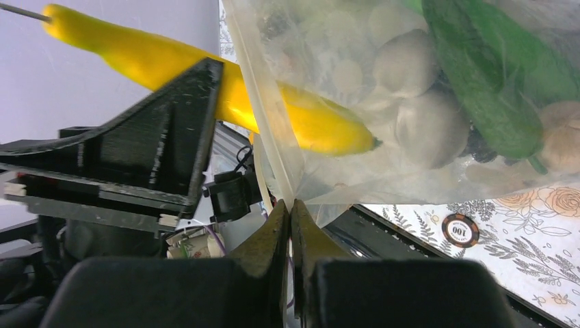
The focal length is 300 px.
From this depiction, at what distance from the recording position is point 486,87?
0.721 feet

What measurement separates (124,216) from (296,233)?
0.11 m

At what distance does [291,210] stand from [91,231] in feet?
0.42

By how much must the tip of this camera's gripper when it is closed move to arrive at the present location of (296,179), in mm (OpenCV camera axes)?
(3, -12, 2)

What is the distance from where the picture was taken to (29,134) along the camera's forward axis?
58.5 cm

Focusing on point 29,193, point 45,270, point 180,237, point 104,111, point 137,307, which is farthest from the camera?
point 180,237

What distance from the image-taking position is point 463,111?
0.729 ft

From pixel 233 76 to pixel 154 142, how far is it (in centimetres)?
5.7

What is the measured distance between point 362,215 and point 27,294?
14.86 inches

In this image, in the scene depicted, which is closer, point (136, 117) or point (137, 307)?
point (137, 307)

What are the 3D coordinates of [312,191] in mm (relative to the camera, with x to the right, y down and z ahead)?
(11, 13, 162)

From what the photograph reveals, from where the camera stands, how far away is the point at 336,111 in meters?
0.18

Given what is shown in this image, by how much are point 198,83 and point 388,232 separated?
1.124 ft

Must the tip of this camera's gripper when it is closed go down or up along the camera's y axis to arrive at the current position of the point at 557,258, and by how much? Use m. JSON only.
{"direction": "down", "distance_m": 0.066}

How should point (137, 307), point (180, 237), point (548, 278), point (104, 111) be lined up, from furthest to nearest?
point (180, 237)
point (104, 111)
point (548, 278)
point (137, 307)

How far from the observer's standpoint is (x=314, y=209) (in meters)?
0.16

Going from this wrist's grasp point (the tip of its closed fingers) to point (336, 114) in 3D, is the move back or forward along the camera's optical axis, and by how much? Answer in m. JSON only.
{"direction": "forward", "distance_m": 0.031}

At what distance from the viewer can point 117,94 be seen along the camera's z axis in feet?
2.15

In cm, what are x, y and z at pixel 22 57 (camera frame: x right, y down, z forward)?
(-49.5, -20.3, 53.7)

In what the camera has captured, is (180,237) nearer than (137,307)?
No

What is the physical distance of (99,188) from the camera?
0.508 ft

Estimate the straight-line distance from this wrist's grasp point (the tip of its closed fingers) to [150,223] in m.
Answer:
0.08

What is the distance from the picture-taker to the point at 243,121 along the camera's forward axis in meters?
0.17

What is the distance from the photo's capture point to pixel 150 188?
0.523 ft

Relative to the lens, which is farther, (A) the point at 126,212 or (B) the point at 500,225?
(B) the point at 500,225

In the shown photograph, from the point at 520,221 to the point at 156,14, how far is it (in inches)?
29.22

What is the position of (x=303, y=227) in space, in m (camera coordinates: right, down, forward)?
(0.004, 0.021, 0.103)
